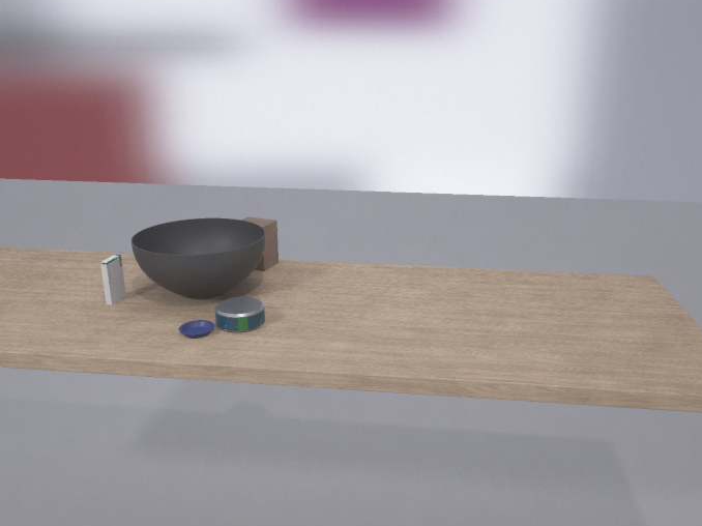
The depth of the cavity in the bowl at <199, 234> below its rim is 109mm.
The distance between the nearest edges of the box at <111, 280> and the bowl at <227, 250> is 26mm.
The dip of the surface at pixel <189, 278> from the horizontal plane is 65°.
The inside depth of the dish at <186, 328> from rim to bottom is 8mm.
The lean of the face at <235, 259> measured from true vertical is 8°.
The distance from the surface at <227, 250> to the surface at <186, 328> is 292mm.
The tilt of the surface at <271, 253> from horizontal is 90°.
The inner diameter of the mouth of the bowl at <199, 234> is 246mm.
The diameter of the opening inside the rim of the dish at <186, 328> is 49mm.
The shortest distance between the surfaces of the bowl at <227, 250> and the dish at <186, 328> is 74mm.
